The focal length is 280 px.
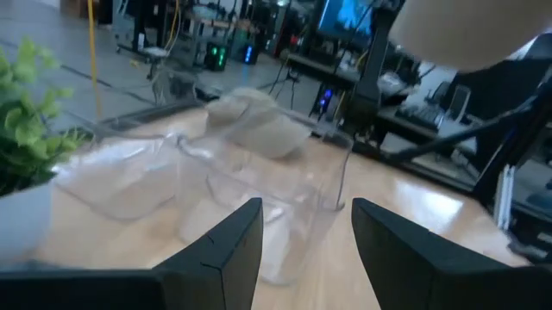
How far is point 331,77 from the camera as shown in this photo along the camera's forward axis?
3.706ft

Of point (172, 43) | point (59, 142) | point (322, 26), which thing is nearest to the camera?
point (59, 142)

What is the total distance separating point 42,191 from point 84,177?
12.4cm

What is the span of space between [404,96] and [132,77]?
130.63 inches

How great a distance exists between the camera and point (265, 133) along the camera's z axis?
55.0cm

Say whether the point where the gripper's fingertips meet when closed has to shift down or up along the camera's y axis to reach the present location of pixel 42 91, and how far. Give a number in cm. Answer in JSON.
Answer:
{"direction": "up", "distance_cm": 6.2}

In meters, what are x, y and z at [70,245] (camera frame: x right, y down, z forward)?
(-0.189, 0.080, 0.251)

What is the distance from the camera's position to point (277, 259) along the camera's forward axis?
1.017 feet

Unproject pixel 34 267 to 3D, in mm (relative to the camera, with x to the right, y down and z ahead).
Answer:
(-180, 81, 203)

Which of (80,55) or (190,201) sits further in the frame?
(80,55)

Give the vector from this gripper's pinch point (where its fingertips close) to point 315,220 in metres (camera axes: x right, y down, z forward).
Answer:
(0.043, 0.071, 0.291)

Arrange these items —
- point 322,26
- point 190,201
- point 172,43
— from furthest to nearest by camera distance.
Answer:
point 172,43 > point 322,26 > point 190,201

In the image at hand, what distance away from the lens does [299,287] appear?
284 millimetres

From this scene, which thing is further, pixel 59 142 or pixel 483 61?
pixel 483 61

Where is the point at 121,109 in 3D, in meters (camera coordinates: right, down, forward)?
(-1.459, -0.448, 2.576)

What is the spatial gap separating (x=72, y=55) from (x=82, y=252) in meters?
4.146

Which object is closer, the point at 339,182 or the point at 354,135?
the point at 339,182

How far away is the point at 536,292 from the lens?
3.7 centimetres

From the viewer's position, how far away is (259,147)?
548 mm

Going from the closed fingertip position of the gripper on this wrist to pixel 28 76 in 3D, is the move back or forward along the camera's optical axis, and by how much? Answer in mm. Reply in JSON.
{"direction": "forward", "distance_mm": 63}

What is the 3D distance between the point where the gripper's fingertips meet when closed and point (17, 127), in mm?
186

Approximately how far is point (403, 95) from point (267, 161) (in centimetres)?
94.1

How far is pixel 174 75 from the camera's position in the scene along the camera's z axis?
257.6 cm

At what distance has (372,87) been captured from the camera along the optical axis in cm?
71.0

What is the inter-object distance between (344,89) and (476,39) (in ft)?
2.996

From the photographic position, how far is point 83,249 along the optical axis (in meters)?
0.251

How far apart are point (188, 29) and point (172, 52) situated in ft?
1.570
